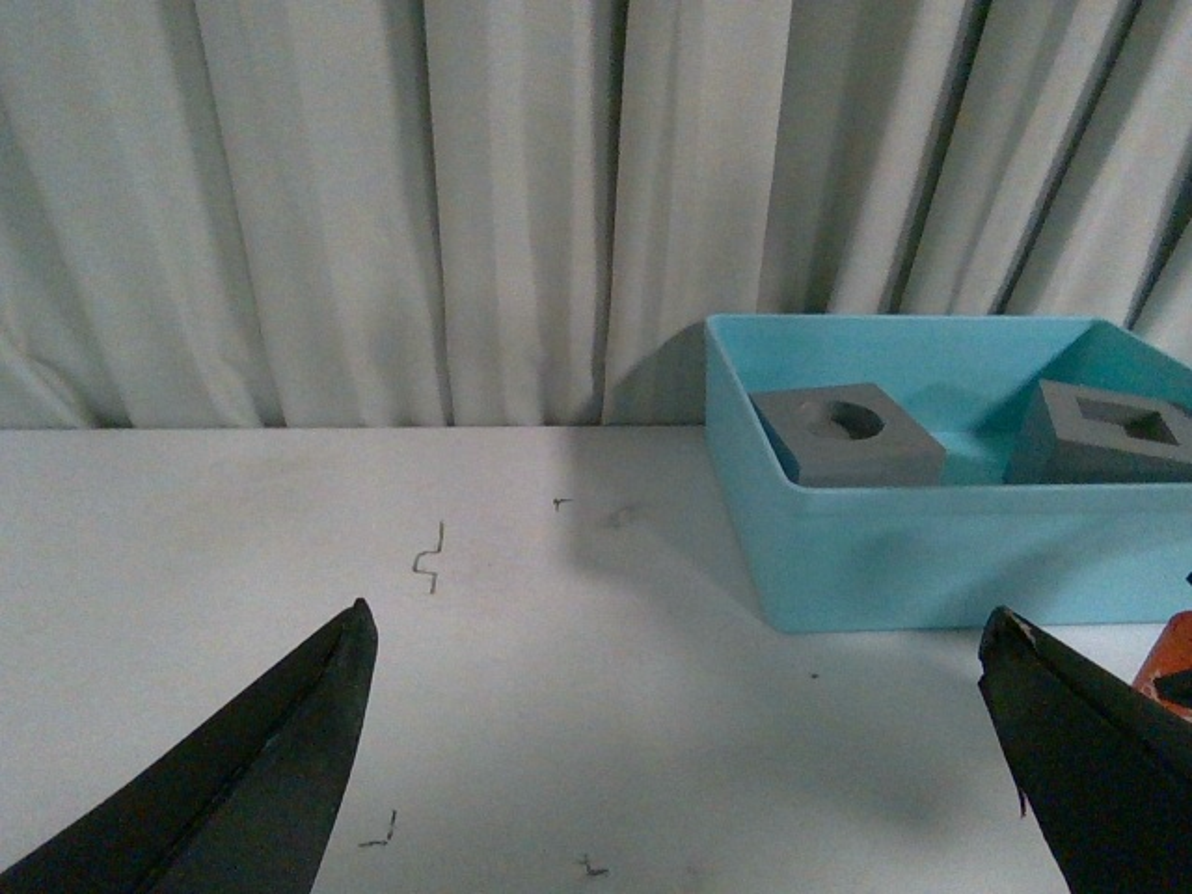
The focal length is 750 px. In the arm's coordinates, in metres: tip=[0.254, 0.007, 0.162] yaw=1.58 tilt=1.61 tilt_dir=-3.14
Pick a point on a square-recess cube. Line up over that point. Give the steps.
Square-recess cube: at (842, 436)
Where the gripper would land: below the image
Gap right in the image ≈ 0.151 m
Gap up in the image ≈ 0.331 m
Image right, in the arm's axes = (cos(yaw), sin(yaw)) = (cos(1.58), sin(1.58)) = (-0.009, 1.000)
Image up, in the arm's axes = (-sin(yaw), cos(yaw)) = (-1.000, -0.009)
Move = gap right × image right + gap up × image up = 0.151 × (-0.009, 1.000) + 0.331 × (-1.000, -0.009) = (-0.332, 0.148) m
Goal = tip + move = (0.254, 0.007) + (-0.332, 0.148) = (-0.078, 0.155) m
Length of the move = √((-0.332)² + 0.148²) = 0.363 m
Lined up before moving (within 0.02 m)? 0.363 ≥ 0.02, so no
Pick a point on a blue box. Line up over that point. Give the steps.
Blue box: at (1066, 554)
Where the gripper would land: below the image
Gap right in the image ≈ 0.245 m
Gap up in the image ≈ 0.237 m
Image right, in the arm's axes = (cos(yaw), sin(yaw)) = (cos(1.58), sin(1.58)) = (-0.009, 1.000)
Image up, in the arm's axes = (-sin(yaw), cos(yaw)) = (-1.000, -0.009)
Move = gap right × image right + gap up × image up = 0.245 × (-0.009, 1.000) + 0.237 × (-1.000, -0.009) = (-0.239, 0.243) m
Goal = tip + move = (0.254, 0.007) + (-0.239, 0.243) = (0.015, 0.250) m
Length of the move = √((-0.239)² + 0.243²) = 0.341 m
Lined up before moving (within 0.02 m)? 0.341 ≥ 0.02, so no
